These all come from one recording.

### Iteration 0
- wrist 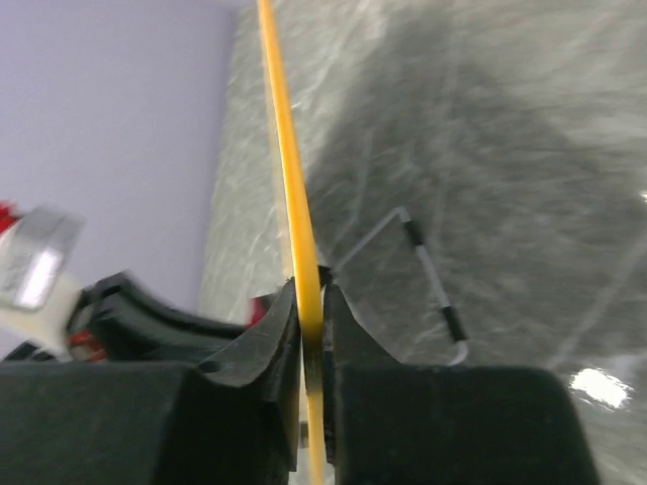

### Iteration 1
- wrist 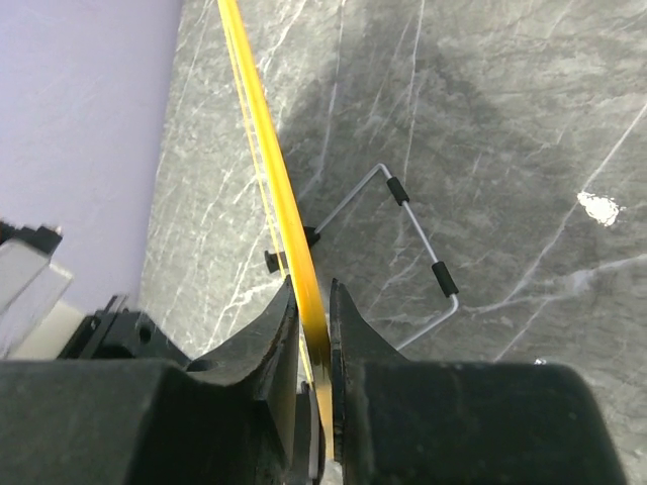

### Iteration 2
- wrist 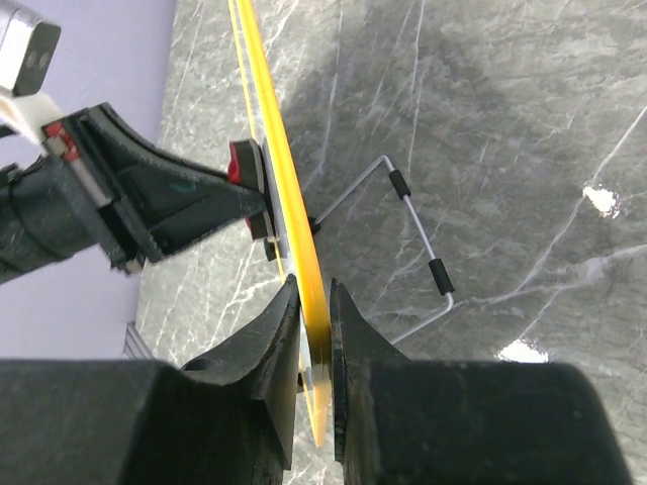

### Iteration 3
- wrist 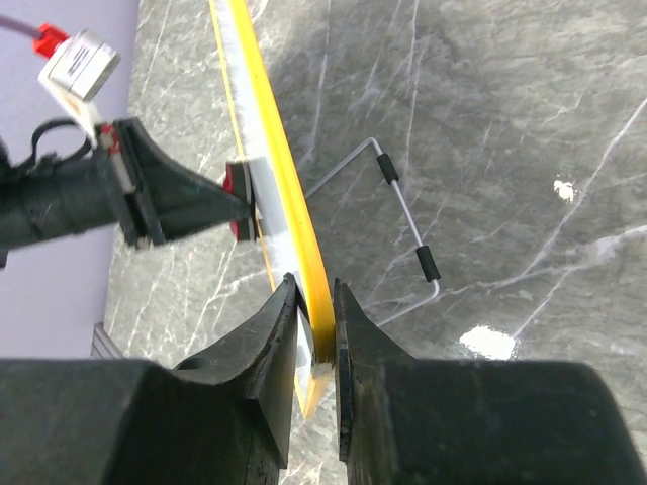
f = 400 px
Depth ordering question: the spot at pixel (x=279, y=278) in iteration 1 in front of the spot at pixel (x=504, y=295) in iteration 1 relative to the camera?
no

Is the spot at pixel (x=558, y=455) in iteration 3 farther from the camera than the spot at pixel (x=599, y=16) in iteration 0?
no

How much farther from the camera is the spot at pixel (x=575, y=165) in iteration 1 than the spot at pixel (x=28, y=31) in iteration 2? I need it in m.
0.060 meters

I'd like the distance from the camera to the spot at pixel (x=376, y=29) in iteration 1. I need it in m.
0.373 meters

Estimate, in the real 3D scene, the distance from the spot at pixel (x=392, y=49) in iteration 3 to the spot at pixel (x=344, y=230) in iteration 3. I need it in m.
0.162 meters

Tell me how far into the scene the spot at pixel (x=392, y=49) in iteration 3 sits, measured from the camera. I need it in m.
0.336 meters

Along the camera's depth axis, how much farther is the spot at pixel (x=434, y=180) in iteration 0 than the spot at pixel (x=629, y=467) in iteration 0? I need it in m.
0.120 meters

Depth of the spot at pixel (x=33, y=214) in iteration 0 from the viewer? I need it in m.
0.194 meters

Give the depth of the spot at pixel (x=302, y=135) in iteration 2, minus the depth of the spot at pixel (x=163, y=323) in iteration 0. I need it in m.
0.196 meters

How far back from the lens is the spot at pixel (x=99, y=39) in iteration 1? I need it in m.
0.669 meters

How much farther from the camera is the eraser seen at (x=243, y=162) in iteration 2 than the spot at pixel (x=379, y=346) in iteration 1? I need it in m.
0.178 meters

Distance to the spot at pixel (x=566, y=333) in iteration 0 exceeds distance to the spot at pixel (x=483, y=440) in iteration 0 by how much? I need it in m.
0.217 meters

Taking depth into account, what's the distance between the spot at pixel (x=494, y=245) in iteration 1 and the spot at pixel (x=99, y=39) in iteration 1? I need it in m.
0.727 meters

